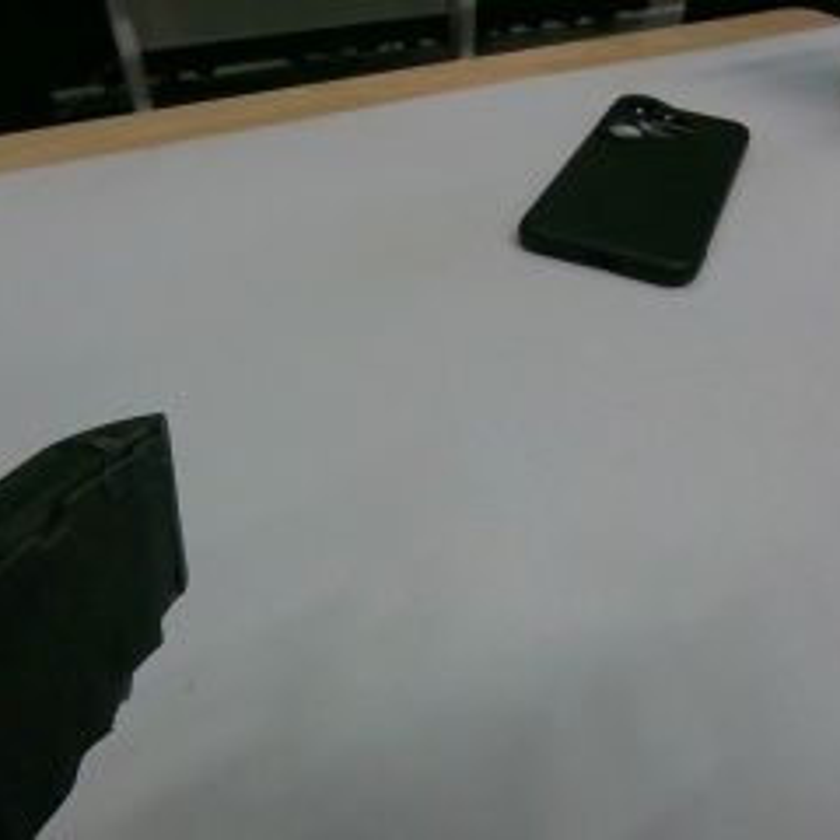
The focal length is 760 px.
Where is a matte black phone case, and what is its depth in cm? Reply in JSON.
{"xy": [624, 215], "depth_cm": 33.1}
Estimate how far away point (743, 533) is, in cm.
21.9
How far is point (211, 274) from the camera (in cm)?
30.1
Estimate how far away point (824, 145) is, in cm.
41.9
